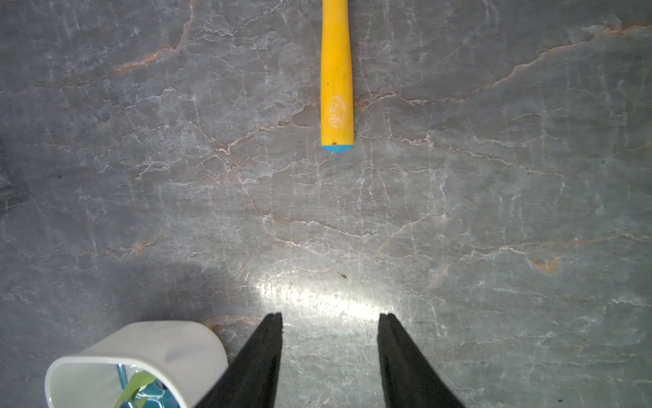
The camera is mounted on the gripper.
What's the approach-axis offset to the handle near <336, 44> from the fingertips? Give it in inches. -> 4.6 inches forward.
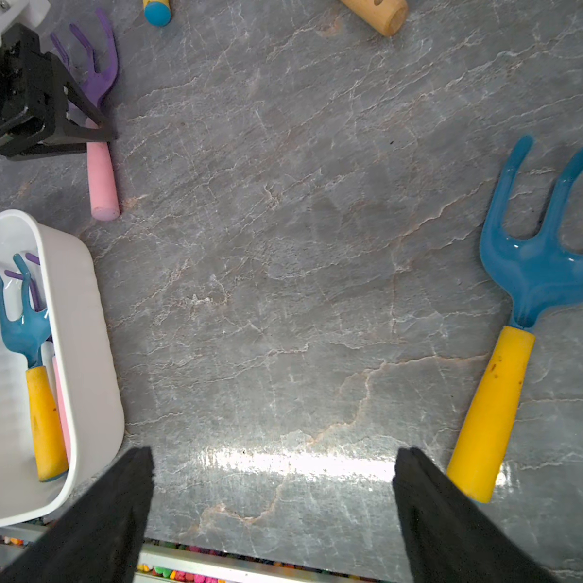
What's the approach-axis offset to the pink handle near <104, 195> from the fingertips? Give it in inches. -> 10.2 inches forward.
